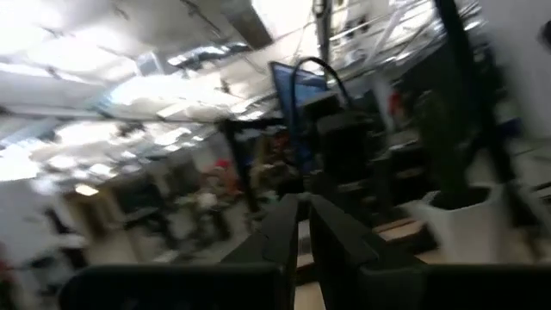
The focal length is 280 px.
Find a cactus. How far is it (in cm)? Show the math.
Position in the image: (433, 117)
Opposite edges: (426, 92), (458, 202)
Span in the image = sqrt((458 - 426)^2 + (202 - 92)^2) = 115 px
Real span: about 22.3 cm
Distance = focal length * real span / span in the image = 280 * 22.3 / 115 = 54.3 cm
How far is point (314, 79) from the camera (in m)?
1.312
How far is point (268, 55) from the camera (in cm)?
435.4
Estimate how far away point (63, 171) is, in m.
4.006
